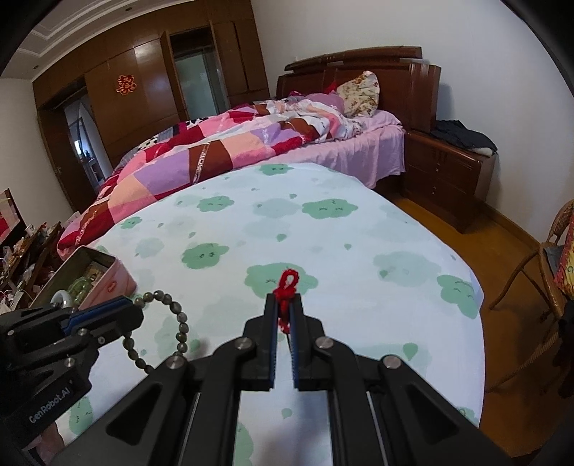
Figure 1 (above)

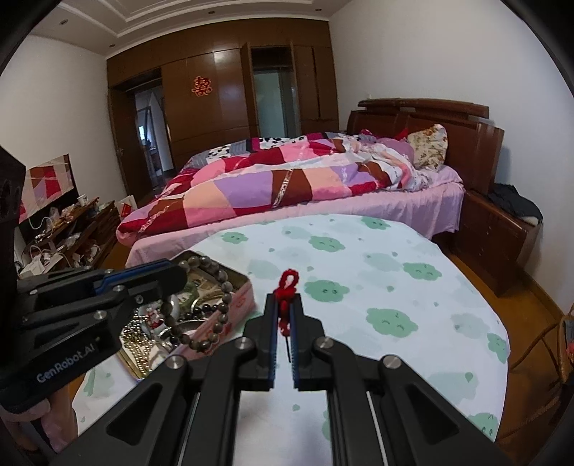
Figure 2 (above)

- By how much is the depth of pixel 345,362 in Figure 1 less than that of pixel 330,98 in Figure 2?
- 2.784 m
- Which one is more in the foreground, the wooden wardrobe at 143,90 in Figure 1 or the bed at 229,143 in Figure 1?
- The bed
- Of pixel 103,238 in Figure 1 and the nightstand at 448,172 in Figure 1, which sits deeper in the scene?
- The nightstand at 448,172 in Figure 1
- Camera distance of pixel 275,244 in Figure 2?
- 0.428 m
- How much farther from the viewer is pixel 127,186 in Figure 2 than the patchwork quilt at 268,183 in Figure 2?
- 1.782 m
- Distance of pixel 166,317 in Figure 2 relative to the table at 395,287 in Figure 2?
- 0.297 m
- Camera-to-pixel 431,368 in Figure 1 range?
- 0.106 m
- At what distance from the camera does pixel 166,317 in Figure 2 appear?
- 0.126 m
